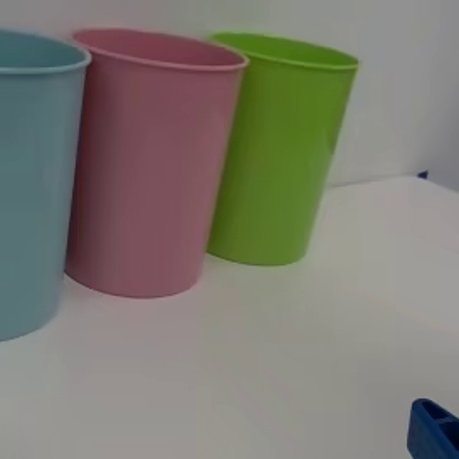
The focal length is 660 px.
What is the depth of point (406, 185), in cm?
105.2
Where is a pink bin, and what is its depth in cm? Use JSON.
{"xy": [153, 131], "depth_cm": 55.3}
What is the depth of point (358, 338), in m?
0.612
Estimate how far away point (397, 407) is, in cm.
52.0
